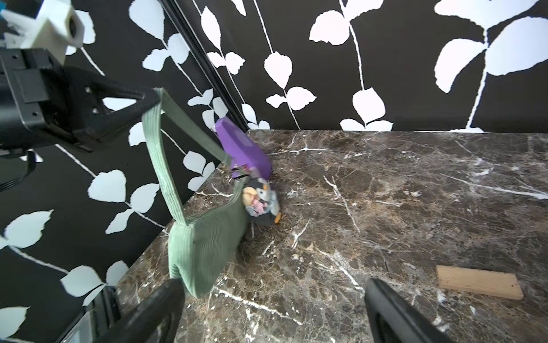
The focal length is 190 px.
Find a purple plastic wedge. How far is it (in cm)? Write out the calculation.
Position in the image: (246, 154)
Edges: (215, 128), (267, 179)
Size in pixels = sqrt((267 - 215)^2 + (179 - 128)^2) = 73 px
True size ≈ 19.7 cm
Distance = focal length * true size / size in pixels = 190 * 19.7 / 73 = 51.3 cm
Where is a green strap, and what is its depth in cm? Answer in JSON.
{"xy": [151, 113], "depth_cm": 21.8}
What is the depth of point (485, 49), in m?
0.307
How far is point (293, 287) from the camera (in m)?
0.353
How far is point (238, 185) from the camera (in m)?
0.424
